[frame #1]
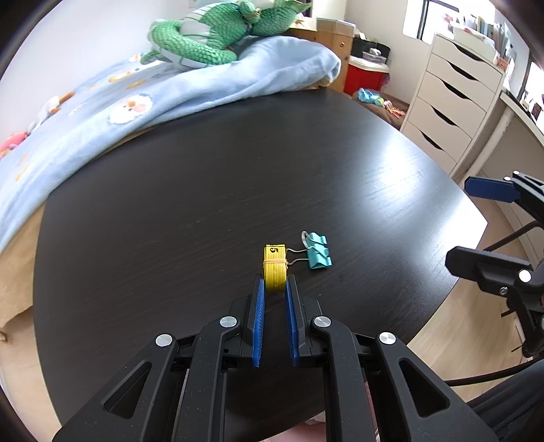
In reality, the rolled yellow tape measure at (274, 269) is 1.4 cm wide.
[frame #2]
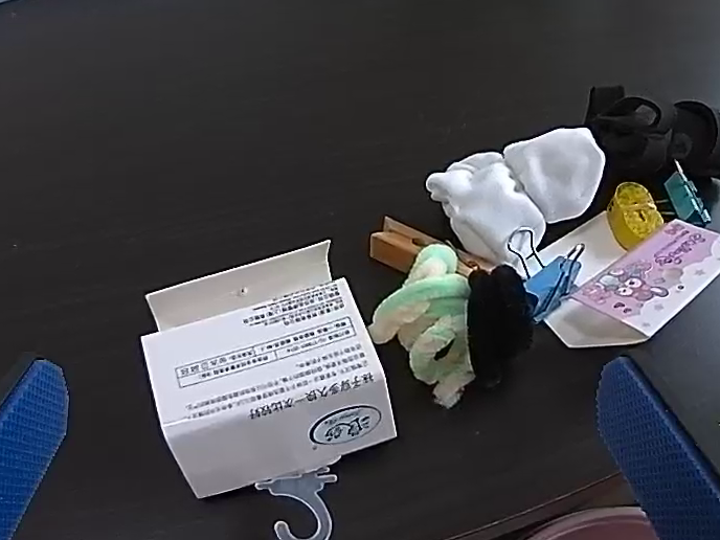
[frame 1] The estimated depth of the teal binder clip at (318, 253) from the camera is 14.9 cm.
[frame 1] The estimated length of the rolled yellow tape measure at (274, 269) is 2.7 cm.
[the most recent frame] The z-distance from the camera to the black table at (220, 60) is 34.4 cm.
